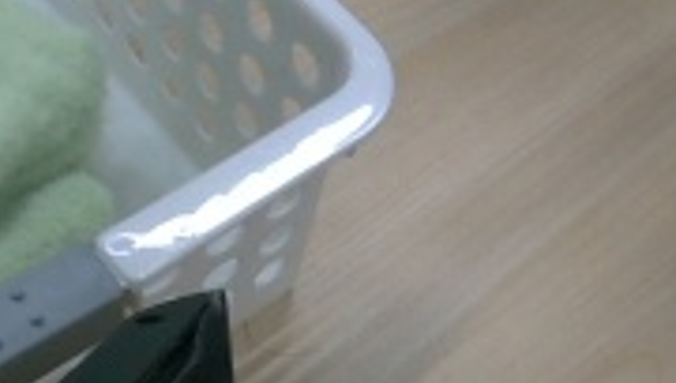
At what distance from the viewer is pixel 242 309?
0.201 meters

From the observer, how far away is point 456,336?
0.720 ft

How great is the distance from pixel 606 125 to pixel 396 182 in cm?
8.5

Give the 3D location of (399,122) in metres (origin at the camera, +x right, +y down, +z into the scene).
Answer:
(0.021, -0.022, 0.266)

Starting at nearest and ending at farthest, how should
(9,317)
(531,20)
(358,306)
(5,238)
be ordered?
(9,317), (5,238), (358,306), (531,20)

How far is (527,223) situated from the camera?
9.76 inches

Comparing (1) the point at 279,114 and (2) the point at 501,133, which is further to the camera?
(2) the point at 501,133

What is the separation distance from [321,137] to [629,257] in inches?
5.54

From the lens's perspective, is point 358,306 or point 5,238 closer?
point 5,238

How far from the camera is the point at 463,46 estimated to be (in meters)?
0.293

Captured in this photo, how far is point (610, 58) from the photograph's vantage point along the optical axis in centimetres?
30.4

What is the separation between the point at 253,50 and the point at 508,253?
10.1 centimetres

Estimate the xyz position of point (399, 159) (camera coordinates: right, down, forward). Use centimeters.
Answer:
(2.0, -1.0, 25.6)

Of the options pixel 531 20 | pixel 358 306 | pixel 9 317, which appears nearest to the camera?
pixel 9 317

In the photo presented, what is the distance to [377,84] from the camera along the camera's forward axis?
0.499 ft

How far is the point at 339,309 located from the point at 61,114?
8.3 centimetres

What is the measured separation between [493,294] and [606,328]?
0.035 metres

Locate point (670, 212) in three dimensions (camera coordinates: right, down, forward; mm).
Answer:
(111, 6, 260)

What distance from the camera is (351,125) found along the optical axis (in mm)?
147

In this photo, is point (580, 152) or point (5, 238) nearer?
point (5, 238)

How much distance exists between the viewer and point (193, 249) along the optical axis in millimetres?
131

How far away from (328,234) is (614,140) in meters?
0.111

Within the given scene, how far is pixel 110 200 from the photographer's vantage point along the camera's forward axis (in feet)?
0.619
